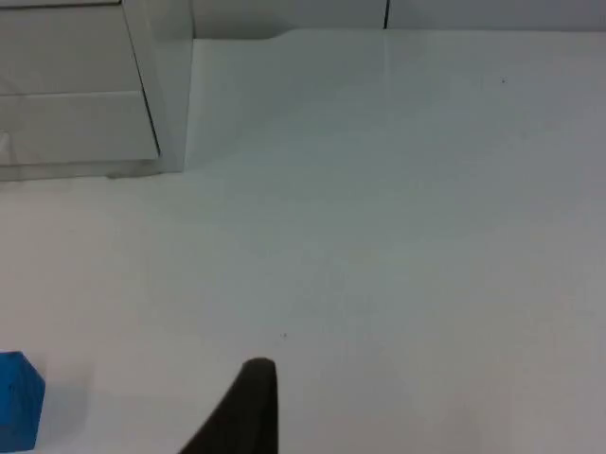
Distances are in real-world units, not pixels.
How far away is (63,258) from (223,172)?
0.539 ft

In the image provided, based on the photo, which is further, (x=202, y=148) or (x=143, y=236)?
(x=202, y=148)

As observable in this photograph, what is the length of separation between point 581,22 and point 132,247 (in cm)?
59.7

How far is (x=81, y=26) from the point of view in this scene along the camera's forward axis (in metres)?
0.43

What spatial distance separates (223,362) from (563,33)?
0.58 meters

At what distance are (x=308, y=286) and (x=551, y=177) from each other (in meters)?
0.26

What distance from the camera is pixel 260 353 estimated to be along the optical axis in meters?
0.44

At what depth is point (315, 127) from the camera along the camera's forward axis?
602 mm

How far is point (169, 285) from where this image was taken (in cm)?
47.7

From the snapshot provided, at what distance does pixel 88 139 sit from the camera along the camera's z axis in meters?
0.52

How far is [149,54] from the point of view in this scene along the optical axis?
0.46 metres

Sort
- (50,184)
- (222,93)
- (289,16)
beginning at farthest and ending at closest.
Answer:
(289,16) > (222,93) > (50,184)

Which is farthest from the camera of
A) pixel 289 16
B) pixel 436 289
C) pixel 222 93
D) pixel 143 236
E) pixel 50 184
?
pixel 289 16

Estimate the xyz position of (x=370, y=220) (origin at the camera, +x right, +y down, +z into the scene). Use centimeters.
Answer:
(6.2, -2.0, 52.0)

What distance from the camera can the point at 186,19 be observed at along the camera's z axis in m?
0.65

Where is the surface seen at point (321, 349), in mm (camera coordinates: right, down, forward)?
(15, 81, 439)

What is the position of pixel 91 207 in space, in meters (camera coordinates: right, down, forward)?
(-0.192, -0.033, 0.531)

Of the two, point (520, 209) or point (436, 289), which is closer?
point (436, 289)

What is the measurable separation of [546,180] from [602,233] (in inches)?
2.86

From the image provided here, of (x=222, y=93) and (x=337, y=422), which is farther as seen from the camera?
(x=222, y=93)

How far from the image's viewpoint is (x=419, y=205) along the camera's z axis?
20.94 inches

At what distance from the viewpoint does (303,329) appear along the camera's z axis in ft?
1.48

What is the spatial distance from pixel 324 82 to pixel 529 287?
1.054ft
